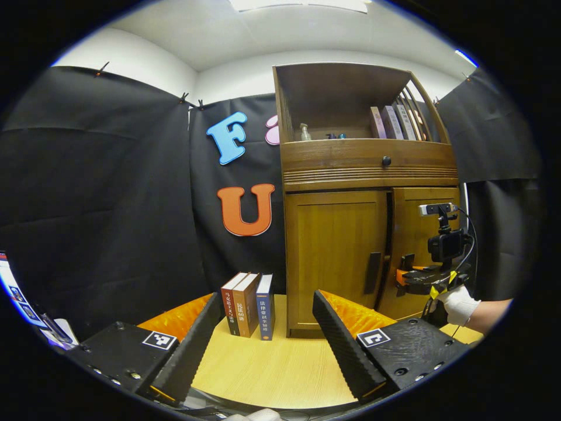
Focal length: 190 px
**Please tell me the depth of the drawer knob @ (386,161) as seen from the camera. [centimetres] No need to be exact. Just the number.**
42

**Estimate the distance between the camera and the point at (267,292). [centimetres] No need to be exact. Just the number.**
52

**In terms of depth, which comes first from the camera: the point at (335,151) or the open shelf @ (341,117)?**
point at (335,151)

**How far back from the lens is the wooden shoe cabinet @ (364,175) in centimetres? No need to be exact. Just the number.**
45

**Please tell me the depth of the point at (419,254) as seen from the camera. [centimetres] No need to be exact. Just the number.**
42

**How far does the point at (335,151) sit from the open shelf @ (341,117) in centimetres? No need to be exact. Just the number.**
52

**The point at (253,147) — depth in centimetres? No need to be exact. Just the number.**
101

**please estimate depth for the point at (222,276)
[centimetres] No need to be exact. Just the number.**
107

